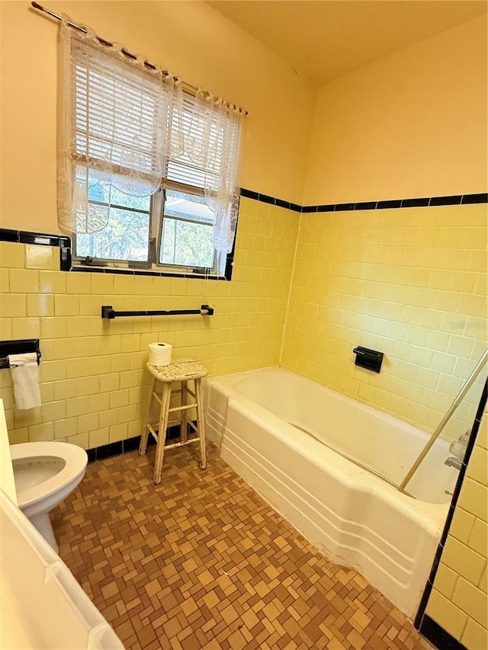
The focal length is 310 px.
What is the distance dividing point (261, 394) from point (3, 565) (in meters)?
1.94

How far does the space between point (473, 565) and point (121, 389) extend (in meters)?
1.85

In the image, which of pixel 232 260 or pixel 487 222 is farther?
pixel 232 260

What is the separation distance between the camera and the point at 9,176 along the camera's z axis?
1.40m

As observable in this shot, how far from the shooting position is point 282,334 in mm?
2777

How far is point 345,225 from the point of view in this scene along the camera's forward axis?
2.29 metres

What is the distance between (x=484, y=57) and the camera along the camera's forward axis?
1610 millimetres

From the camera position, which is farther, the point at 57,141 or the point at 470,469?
the point at 57,141

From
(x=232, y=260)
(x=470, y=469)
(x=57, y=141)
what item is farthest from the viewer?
(x=232, y=260)

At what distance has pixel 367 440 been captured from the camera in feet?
7.01

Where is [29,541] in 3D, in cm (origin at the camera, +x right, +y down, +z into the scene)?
(-44, 45, 64)

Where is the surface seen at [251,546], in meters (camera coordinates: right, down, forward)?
(0.03, 1.07, 1.49)

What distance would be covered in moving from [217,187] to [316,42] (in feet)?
3.54

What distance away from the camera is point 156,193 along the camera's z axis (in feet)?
6.20

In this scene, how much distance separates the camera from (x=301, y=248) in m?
2.61

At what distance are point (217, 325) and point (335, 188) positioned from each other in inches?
53.9

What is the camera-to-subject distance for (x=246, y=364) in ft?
8.48

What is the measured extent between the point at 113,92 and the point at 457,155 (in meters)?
1.86

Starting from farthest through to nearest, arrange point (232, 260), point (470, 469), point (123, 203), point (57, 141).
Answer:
point (232, 260) > point (123, 203) > point (57, 141) > point (470, 469)

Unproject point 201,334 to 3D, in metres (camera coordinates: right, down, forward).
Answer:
(-0.31, 0.07, 2.25)

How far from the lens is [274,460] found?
5.76 ft

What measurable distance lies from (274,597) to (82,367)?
1.47 meters

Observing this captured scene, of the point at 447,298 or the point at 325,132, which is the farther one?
the point at 325,132
